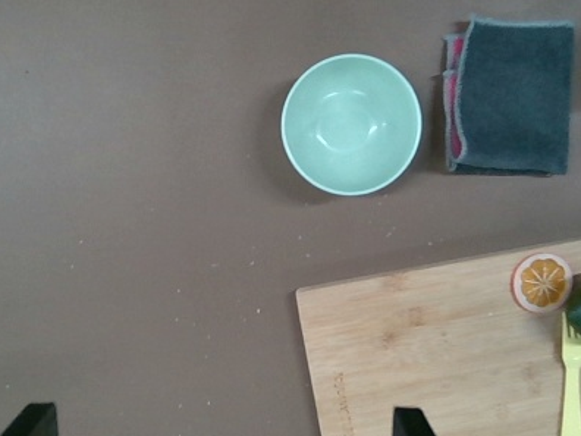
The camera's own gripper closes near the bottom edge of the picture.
* **lateral move to align with the wooden cutting board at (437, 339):** 17.9 cm right.
* **tip-to-blue bowl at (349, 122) offset:** 9.0 cm right; 10.1 cm up; 37.5 cm forward.
* **fingers to the wooden cutting board forward along the gripper's axis:** 37.2 cm.
